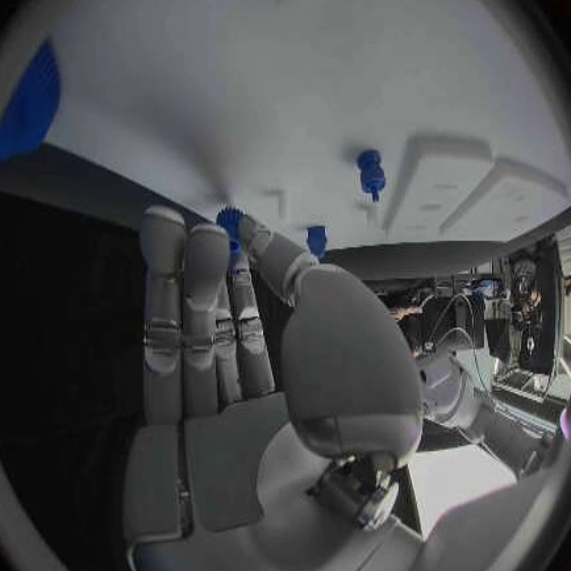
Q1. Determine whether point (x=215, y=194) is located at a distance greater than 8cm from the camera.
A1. yes

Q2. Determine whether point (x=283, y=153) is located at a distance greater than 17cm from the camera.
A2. no

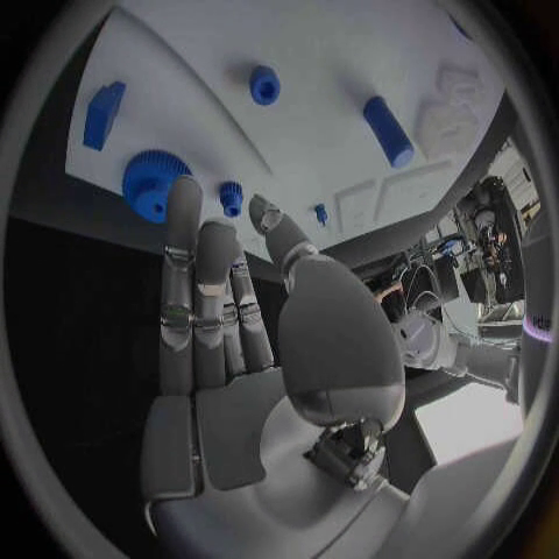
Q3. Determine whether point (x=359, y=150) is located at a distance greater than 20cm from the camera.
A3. no

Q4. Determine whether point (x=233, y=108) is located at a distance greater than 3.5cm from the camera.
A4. yes

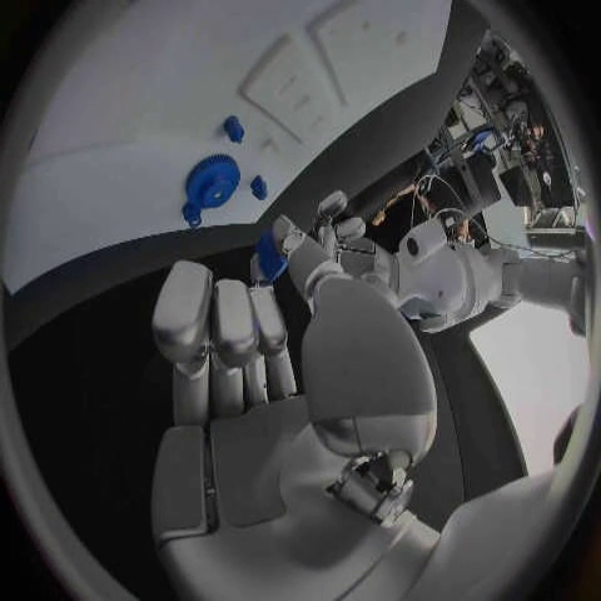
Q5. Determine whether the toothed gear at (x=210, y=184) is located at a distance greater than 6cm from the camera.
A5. yes

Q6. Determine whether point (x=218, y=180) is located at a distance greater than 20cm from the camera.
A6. no

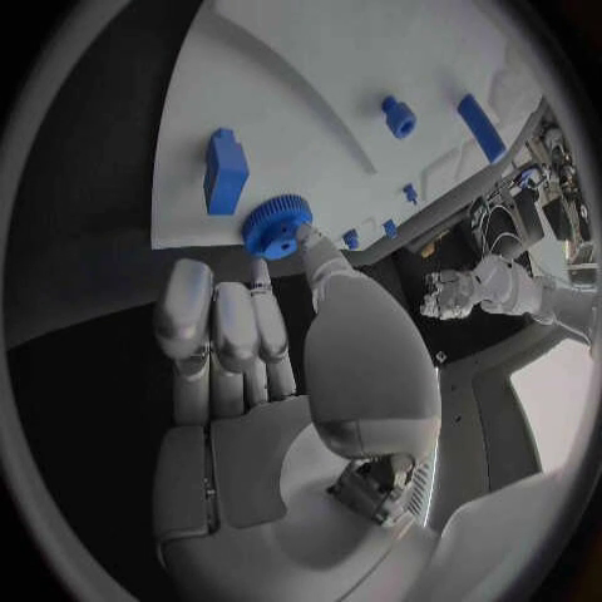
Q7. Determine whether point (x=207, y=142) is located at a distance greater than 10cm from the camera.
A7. no

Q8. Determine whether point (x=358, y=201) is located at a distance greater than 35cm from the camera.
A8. no

